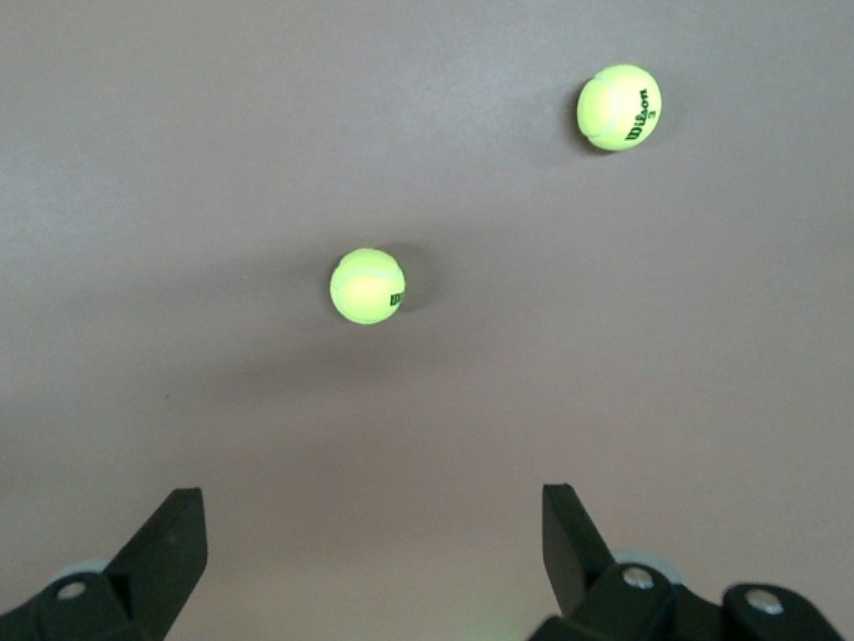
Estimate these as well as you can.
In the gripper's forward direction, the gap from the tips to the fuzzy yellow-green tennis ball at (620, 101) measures 32 cm.
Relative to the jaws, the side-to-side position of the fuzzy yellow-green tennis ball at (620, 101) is 18 cm right.
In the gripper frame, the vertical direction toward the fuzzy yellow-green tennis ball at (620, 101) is up.
